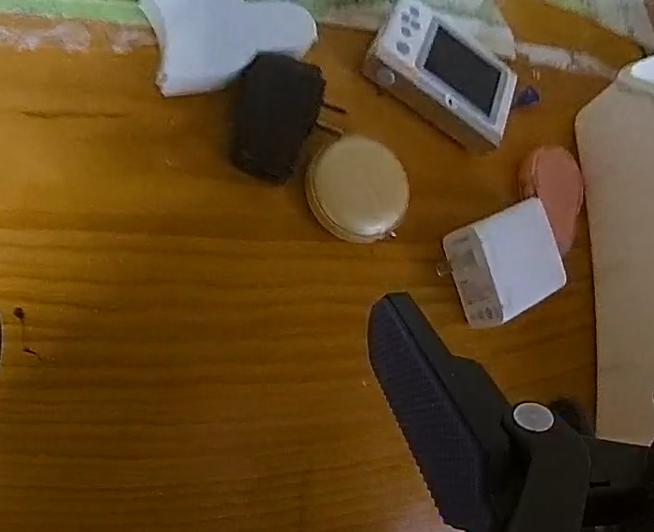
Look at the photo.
Measured in 3D, the distance from point 551,136 to point 550,325 is 12.5 cm.
Relative to the camera, point 175,106 sits at a depth of 26.2 cm.
Point 194,466 sits 24.2 cm from the camera.
From where the picture was taken, point 595,481 is about 7.7 cm away.
Point 23,348 sits 21.8 cm from the camera.
The distance between the lens and point 551,136 is 36.7 cm.
From point 41,171 to point 595,481 it is 24.0 cm.
